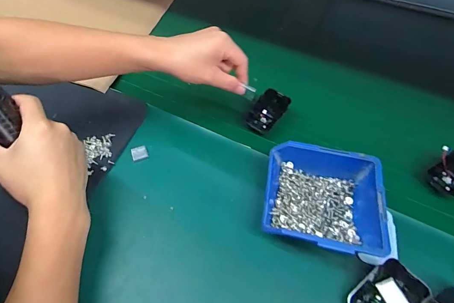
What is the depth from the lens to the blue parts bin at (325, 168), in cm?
36.6
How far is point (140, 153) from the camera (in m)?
0.446
